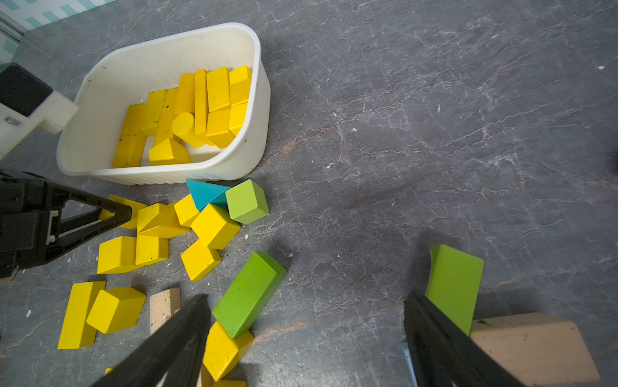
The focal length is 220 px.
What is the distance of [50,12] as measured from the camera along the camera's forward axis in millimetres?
535

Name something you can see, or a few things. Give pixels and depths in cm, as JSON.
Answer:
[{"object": "green slab", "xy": [454, 285], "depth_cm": 15.3}, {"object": "cylinder", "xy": [183, 128], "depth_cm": 25.6}, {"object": "large tan block", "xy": [532, 348], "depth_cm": 13.4}]

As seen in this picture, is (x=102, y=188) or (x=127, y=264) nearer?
(x=127, y=264)

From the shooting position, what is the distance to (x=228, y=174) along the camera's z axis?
0.735 ft

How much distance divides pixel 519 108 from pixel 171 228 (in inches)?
14.34

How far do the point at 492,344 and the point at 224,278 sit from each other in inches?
8.73

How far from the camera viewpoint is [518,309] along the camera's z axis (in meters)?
0.163

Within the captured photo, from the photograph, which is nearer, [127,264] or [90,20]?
[127,264]

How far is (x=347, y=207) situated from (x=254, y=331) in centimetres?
14.1

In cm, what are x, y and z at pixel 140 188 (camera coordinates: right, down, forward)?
(-21.7, 0.1, 28.8)

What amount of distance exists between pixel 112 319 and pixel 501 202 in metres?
0.373

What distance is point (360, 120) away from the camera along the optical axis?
0.795 feet

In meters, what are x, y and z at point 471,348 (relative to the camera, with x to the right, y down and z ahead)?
(0.052, 0.047, 0.067)

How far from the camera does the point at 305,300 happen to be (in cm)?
20.0

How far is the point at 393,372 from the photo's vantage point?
0.556 feet

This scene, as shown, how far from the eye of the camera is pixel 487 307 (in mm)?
168

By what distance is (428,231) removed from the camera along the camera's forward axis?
0.634 feet

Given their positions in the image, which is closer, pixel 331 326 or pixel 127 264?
pixel 331 326
